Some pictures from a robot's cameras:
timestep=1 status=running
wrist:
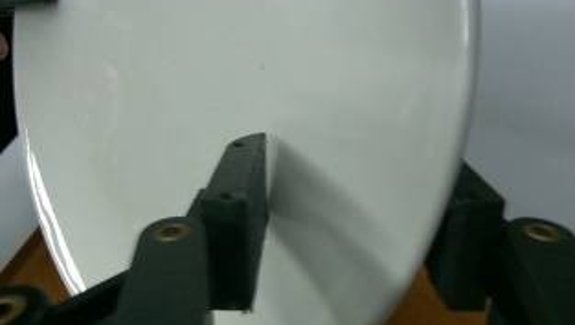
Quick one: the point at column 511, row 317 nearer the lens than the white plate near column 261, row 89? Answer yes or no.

yes

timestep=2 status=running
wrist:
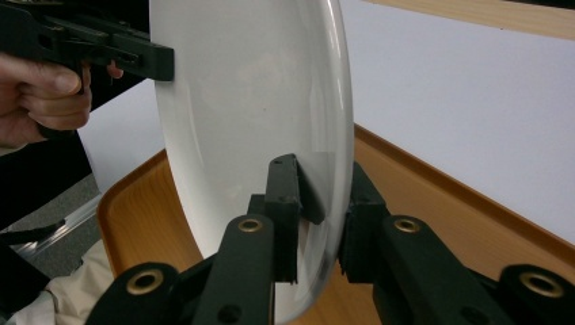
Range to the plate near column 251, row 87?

Its depth is about 14.2 centimetres.

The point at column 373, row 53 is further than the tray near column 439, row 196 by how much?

The point at column 373, row 53 is 16.2 centimetres farther back.

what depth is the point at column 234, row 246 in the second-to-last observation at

Maybe 7.3 centimetres.

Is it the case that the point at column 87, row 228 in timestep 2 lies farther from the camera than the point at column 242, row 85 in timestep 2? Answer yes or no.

yes

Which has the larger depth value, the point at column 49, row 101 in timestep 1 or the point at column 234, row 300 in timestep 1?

the point at column 49, row 101 in timestep 1

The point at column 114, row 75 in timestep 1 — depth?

The point at column 114, row 75 in timestep 1 sits about 16.8 centimetres away.

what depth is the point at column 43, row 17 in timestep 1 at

Its depth is about 18.4 centimetres.

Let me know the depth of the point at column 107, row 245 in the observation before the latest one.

Around 17.6 centimetres.

